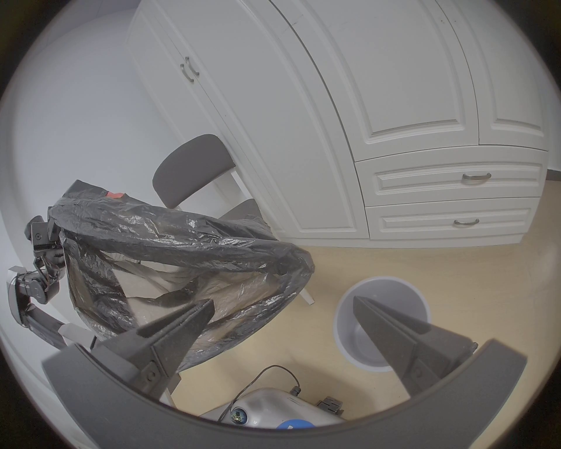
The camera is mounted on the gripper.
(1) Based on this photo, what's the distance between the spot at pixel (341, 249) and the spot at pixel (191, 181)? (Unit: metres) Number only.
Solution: 0.804
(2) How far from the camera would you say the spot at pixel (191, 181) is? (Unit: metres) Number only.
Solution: 0.590
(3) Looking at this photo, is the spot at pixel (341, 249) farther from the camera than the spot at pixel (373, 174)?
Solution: Yes.
